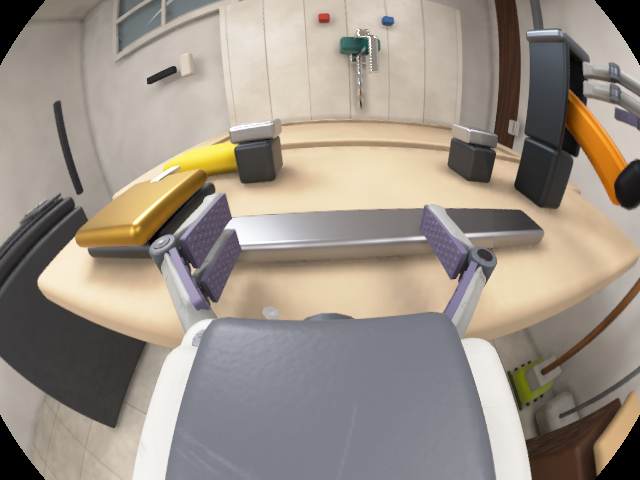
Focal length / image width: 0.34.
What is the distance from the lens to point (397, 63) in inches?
34.55

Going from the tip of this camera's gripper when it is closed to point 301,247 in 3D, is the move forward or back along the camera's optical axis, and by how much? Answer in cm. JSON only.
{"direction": "forward", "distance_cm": 2.0}

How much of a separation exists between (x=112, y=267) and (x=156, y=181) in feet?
0.417

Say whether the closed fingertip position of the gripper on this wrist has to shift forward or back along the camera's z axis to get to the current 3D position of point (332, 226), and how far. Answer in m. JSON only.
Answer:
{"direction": "forward", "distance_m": 0.033}

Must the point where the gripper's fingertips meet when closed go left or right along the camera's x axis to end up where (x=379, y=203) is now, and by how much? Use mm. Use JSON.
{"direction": "right", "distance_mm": 60}

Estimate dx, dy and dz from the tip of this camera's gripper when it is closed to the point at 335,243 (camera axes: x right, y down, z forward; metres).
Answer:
(0.006, 0.015, 0.019)

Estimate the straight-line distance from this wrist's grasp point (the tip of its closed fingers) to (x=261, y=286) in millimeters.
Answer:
64

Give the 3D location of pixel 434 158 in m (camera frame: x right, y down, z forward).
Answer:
(0.237, -0.169, 0.392)

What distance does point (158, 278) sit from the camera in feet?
0.493

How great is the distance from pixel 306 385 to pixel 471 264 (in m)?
0.092

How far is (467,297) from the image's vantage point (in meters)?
0.066

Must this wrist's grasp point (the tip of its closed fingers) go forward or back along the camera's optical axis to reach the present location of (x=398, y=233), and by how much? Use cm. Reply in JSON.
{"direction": "forward", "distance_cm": 2.2}

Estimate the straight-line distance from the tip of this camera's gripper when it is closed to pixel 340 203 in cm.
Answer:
10.7

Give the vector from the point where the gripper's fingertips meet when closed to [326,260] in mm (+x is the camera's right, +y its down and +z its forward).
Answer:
(0, 28, 30)

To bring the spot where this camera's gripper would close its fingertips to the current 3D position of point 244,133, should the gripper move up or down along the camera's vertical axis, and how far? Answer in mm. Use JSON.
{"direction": "up", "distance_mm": 132}

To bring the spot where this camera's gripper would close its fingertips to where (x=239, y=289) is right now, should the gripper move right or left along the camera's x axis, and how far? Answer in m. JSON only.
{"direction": "left", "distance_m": 0.060}

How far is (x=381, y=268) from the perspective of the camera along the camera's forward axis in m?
0.151

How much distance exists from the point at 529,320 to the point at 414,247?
0.127m

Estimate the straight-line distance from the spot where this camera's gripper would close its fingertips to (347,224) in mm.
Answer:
38

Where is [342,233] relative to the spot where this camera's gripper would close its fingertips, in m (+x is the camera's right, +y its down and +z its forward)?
(0.012, 0.008, 0.025)
